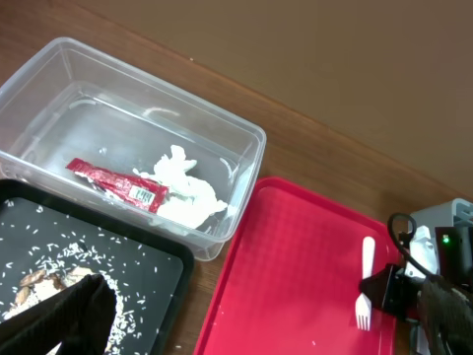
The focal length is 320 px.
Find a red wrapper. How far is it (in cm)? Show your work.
Location: (139, 190)
Edge pixels: (72, 160), (162, 201)
Size in pixels = √((162 - 72)² + (201 - 160)²) = 99 px
Real size ≈ 13.6 cm
Distance from the camera = focal length × real size / size in pixels = 320 × 13.6 / 99 = 44.0 cm
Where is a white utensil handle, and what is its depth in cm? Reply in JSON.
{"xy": [369, 241], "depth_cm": 57.2}
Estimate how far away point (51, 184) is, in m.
0.39
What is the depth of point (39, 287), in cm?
37.2
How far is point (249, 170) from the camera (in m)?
0.46
